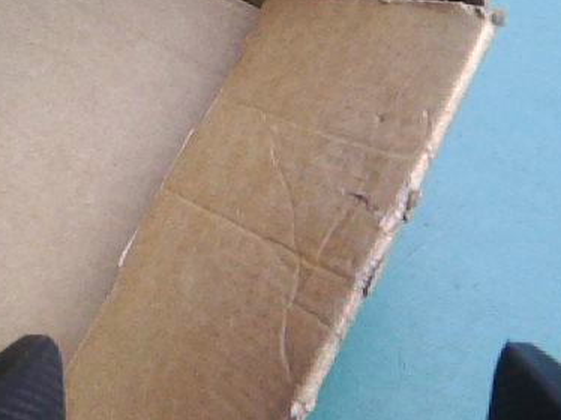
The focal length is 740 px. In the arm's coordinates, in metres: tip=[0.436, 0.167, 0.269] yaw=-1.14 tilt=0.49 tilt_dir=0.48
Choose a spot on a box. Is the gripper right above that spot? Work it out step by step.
Box: at (125, 114)
Going straight down, the gripper lands at: (279, 329)
Gap right in the image: about -0.066 m
Gap up in the image: about 0.086 m
Image right, in the arm's axes = (cos(yaw), sin(yaw)) = (cos(-1.14), sin(-1.14)) = (0.418, -0.909)
Image up, in the arm's axes = (-sin(yaw), cos(yaw)) = (0.909, 0.418)
Move = gap right * image right + gap up * image up = -0.066 * (0.418, -0.909) + 0.086 * (0.909, 0.418) = (0.051, 0.096) m
New position = tip + move = (0.436, 0.167) + (0.051, 0.096) = (0.487, 0.263) m
Length of the move = sqrt(0.051^2 + 0.096^2) = 0.109 m
Lined up (within 0.02 m)? 0.109 >= 0.02, so no
